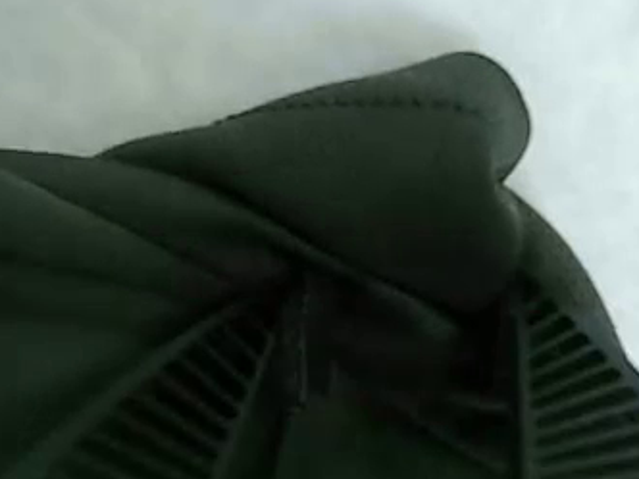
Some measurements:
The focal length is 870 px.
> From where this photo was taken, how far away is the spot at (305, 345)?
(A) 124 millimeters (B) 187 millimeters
A
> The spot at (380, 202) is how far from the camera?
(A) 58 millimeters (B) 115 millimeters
B
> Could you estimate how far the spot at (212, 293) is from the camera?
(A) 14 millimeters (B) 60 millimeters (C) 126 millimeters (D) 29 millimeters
C
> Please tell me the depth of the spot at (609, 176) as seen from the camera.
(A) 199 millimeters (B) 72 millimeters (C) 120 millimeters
C
